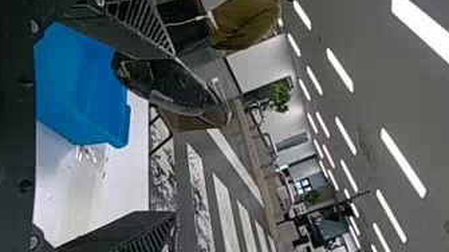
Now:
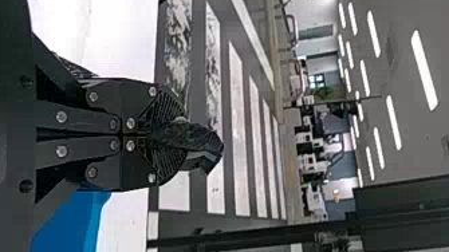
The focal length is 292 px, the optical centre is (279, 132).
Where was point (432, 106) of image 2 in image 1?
[422, 194]
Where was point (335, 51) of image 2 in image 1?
[314, 154]
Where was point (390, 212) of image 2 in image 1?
out of view
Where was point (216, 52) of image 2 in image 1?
[201, 188]
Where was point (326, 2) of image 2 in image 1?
[295, 114]
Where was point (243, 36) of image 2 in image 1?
[224, 162]
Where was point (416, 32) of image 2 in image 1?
[383, 130]
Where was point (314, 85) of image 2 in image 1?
[301, 190]
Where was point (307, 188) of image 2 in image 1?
out of view
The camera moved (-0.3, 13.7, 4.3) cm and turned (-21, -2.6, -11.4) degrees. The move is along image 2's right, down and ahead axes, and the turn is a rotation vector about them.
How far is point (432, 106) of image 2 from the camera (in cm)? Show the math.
Same point in image 1: (422, 194)
Lens distortion: small
With the camera's turn undone = (422, 194) rotated by (21, 2.6, 11.4) degrees = (430, 115)
Disparity in y = 115 - 106 = 9 px, too small to triangulate
Estimated depth ≈ 428.9 cm
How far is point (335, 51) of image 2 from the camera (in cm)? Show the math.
Same point in image 1: (314, 154)
Lens distortion: small
With the camera's turn undone = (314, 154) rotated by (21, 2.6, 11.4) degrees = (335, 53)
Disparity in y = 53 - 51 = 2 px, too small to triangulate
Estimated depth ≈ 893.7 cm
